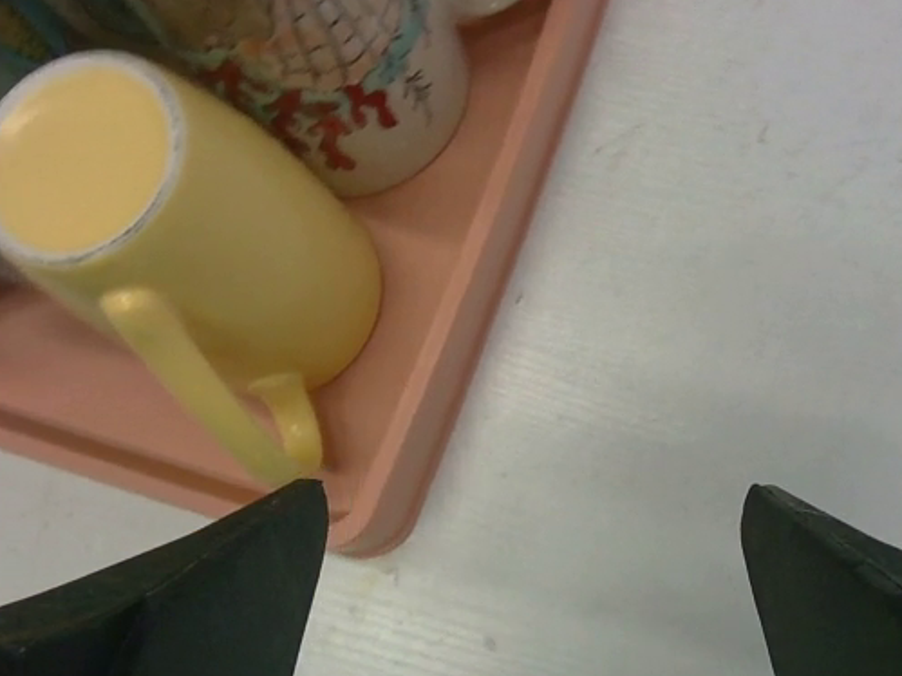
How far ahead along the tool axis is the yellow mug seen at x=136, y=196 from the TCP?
6.1 cm
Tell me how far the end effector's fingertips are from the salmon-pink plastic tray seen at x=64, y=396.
22.1 cm
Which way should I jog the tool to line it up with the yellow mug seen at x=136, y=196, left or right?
Left
